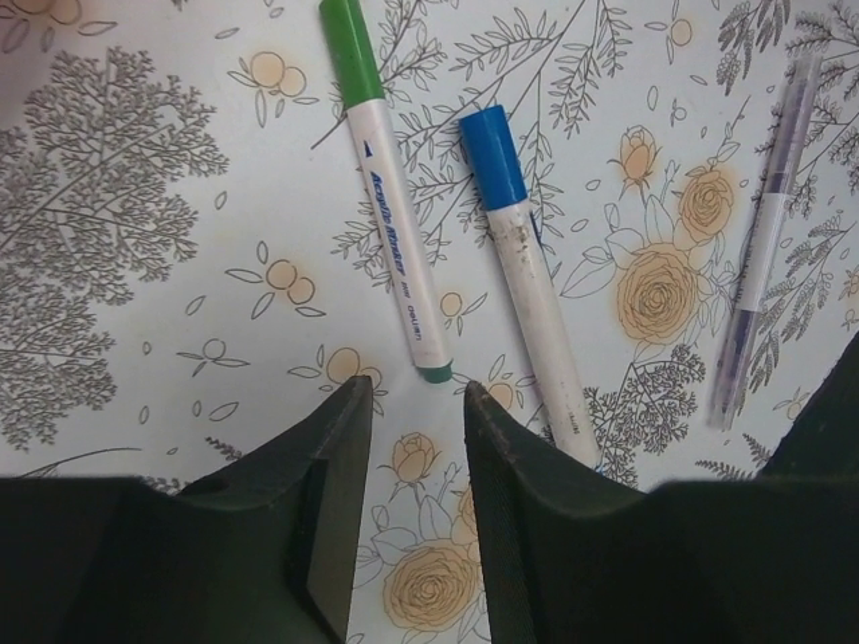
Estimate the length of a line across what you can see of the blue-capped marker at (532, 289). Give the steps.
True size ≈ 1.4 cm
Edge pixels: (512, 296), (551, 284)
Size in pixels = sqrt((551 - 512)^2 + (296 - 284)^2) = 41 px
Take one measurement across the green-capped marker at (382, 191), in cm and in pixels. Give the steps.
True size ≈ 1.2 cm
Edge pixels: (369, 195), (407, 185)
Size in pixels = sqrt((407 - 369)^2 + (195 - 185)^2) = 39 px
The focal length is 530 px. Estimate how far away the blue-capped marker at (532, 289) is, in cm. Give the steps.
Depth = focal length * true size / size in pixels = 530 * 1.4 / 41 = 18.1 cm
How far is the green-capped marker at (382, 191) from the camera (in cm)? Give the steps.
Depth = focal length * true size / size in pixels = 530 * 1.2 / 39 = 16.3 cm
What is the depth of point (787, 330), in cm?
23.6
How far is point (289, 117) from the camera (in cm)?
15.9
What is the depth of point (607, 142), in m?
0.192
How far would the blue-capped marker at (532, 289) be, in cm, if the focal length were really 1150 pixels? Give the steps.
Depth = focal length * true size / size in pixels = 1150 * 1.4 / 41 = 39.3 cm
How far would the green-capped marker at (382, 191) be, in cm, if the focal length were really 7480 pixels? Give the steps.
Depth = focal length * true size / size in pixels = 7480 * 1.2 / 39 = 230.2 cm
